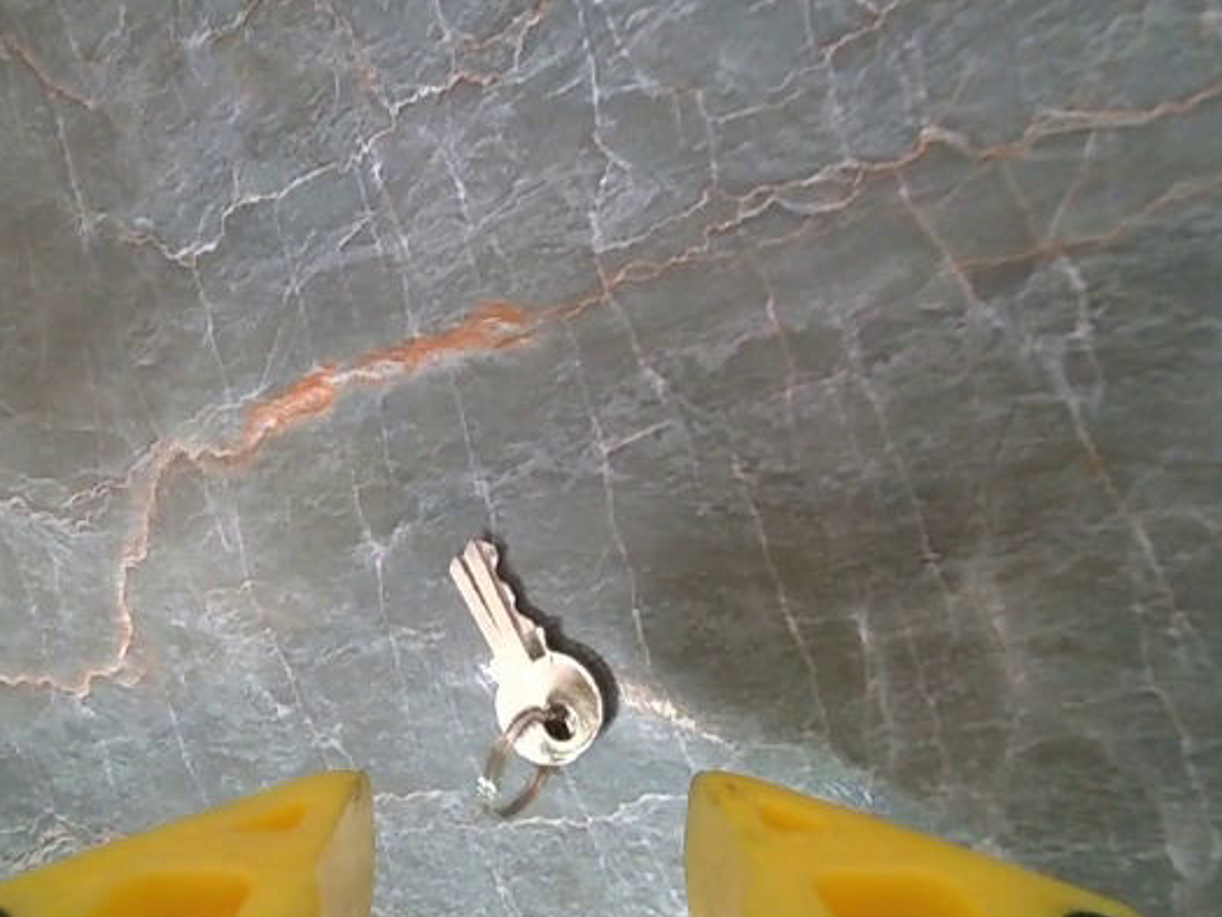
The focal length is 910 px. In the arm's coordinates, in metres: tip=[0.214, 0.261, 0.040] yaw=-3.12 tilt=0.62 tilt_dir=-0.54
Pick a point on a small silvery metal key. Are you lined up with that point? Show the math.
Small silvery metal key: pixel (549, 698)
Where the gripper would land if lowered straight down: (639, 723)
Offset right in the image ≈ -0.013 m
Offset up in the image ≈ 0.001 m
Image right, in the arm's axes = (cos(yaw), sin(yaw)) = (cos(-3.12), sin(-3.12)) = (-1.000, -0.022)
Image up, in the arm's axes = (-sin(yaw), cos(yaw)) = (0.022, -1.000)
Move = offset right × image right + offset up × image up = -0.013 × (-1.000, -0.022) + 0.001 × (0.022, -1.000) = (0.013, -0.001) m
Target = tip + move = (0.214, 0.261) + (0.013, -0.001) = (0.227, 0.260) m
Distance to move = √(0.013² + (-0.001)²) = 0.013 m
Lined up (within 0.02 m)? 0.013 < 0.02, so yes
